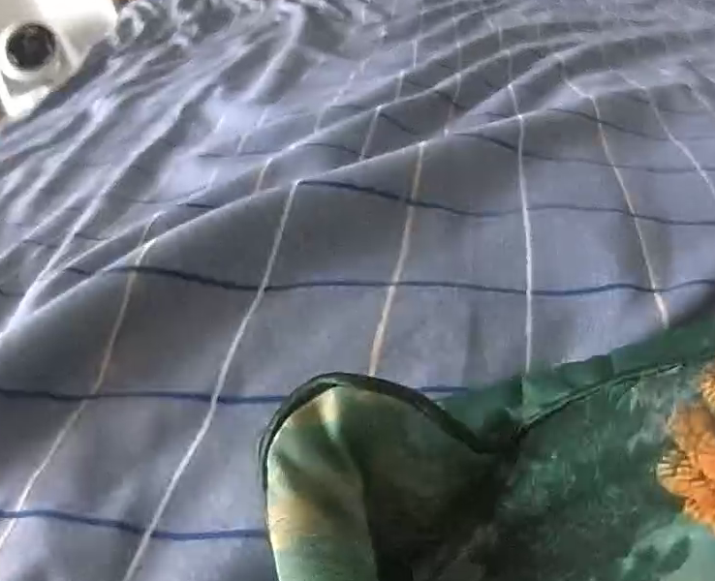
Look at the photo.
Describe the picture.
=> A rumpled blue-grey sheet with white, tan and dark blue lines fills most of the view, with a dark-edged green patterned fabric at the lower right and a white object with a dark round part at the top left.
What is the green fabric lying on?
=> The green fabric is lying on a blue-grey checked sheet.
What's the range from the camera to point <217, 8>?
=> approximately 1085 mm
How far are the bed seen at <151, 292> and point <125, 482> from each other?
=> approximately 73 mm
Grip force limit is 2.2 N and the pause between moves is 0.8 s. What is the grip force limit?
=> 2.2 N
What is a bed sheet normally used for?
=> Covering a mattress
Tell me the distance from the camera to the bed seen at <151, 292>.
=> approximately 204 mm
